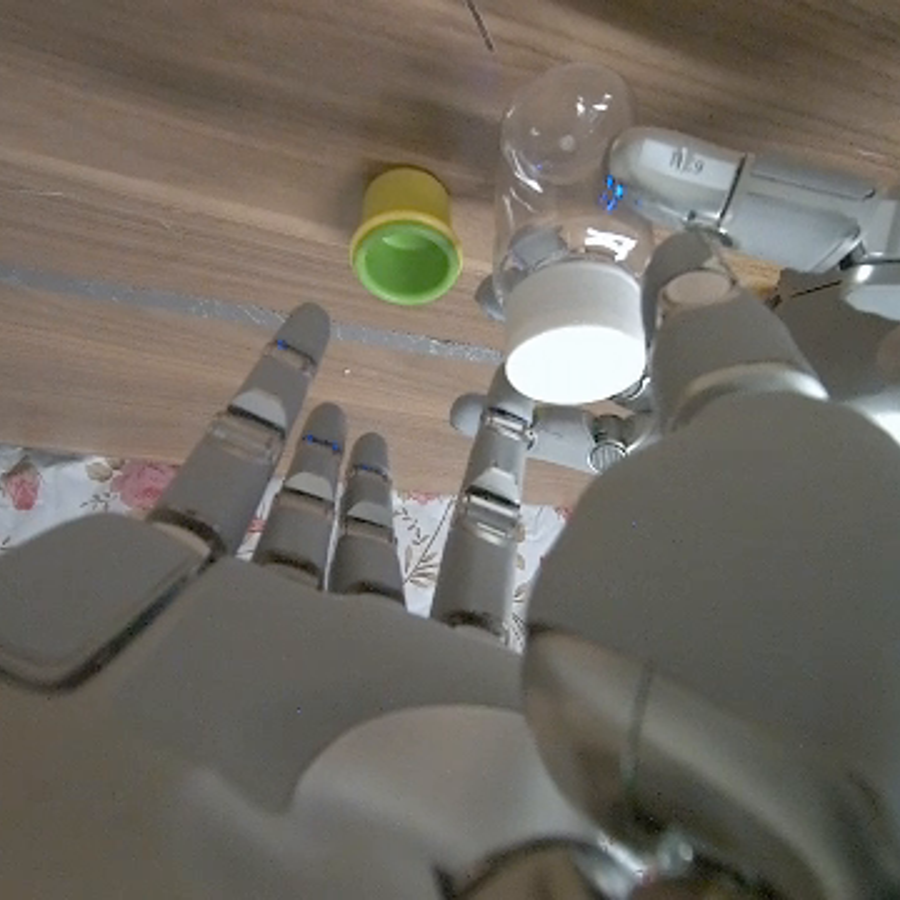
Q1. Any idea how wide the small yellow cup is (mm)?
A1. 46 mm

